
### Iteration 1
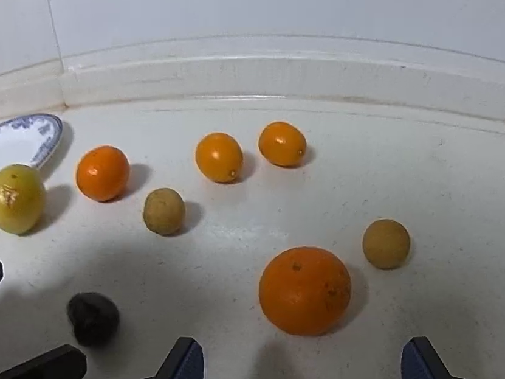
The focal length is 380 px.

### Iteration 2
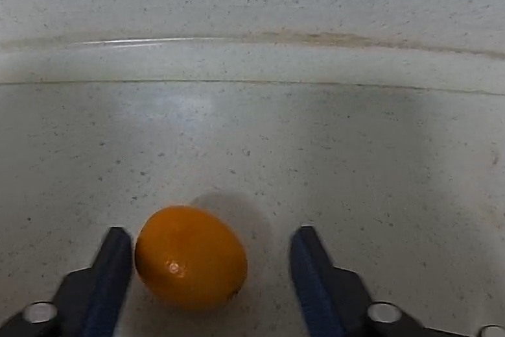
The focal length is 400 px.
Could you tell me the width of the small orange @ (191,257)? Around 3.4 centimetres
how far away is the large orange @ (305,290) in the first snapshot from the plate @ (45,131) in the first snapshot Around 33.6 centimetres
